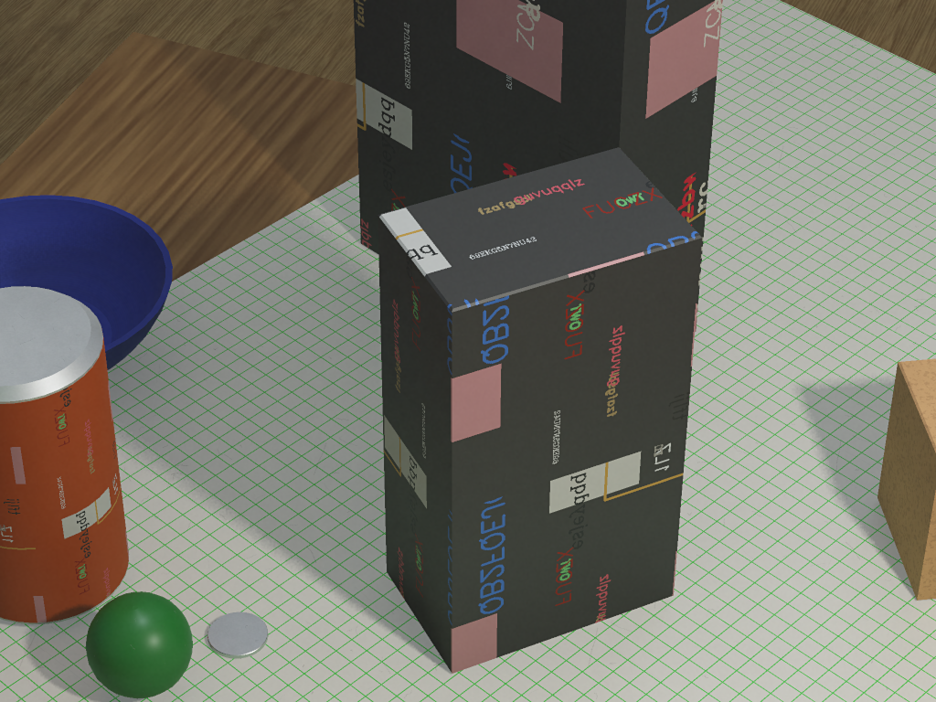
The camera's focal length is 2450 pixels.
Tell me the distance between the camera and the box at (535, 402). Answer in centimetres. From the viewpoint of this photo, the box at (535, 402) is 86.7 cm away.
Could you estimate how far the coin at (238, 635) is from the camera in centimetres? The depth of the coin at (238, 635) is 94.9 cm.
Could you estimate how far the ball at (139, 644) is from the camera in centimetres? The distance between the camera and the ball at (139, 644) comes out to 90.1 cm.
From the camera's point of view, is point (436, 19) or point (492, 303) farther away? As for point (492, 303) and point (436, 19), the farther away is point (436, 19).
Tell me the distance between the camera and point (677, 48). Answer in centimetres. Point (677, 48) appears at a camera distance of 97.8 cm.
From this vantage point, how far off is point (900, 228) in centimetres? The estimated depth of point (900, 228) from the camera is 115.7 cm.
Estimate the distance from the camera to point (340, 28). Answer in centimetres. From the viewpoint of this photo, point (340, 28) is 270.5 cm away.
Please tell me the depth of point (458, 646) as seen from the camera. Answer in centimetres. The photo places point (458, 646) at a depth of 92.8 cm.
